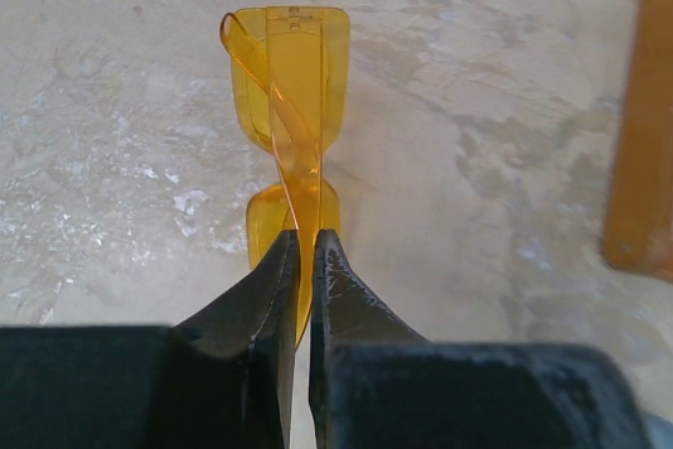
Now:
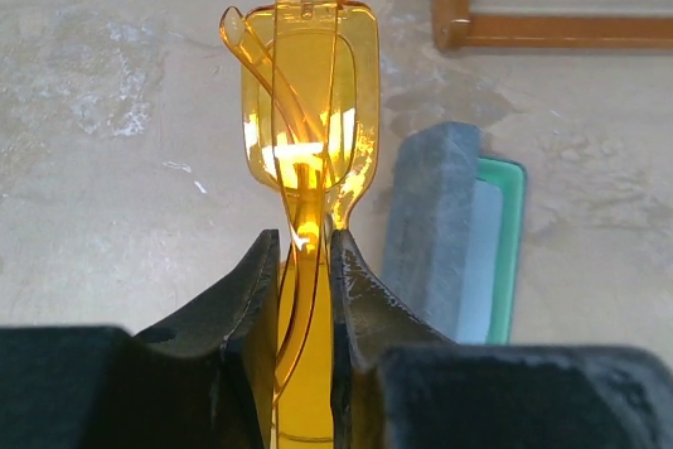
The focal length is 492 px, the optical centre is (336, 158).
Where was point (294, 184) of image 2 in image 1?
moved
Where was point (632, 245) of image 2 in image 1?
out of view
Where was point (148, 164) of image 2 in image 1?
hidden
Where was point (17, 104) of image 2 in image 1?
[116, 175]
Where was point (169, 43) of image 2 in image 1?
hidden
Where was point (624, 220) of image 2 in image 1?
out of view
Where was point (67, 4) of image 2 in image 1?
[206, 76]
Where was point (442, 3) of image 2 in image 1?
[634, 217]
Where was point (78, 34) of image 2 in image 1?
[208, 115]
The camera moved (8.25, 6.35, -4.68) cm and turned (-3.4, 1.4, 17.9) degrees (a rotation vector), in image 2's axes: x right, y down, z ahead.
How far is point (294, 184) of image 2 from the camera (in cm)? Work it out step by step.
In image 1: it moved, so can't triangulate
Depth by eye ≈ 14.9 cm
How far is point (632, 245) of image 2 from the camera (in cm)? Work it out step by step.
In image 1: out of view, so can't triangulate
Depth by eye ≈ 31.5 cm
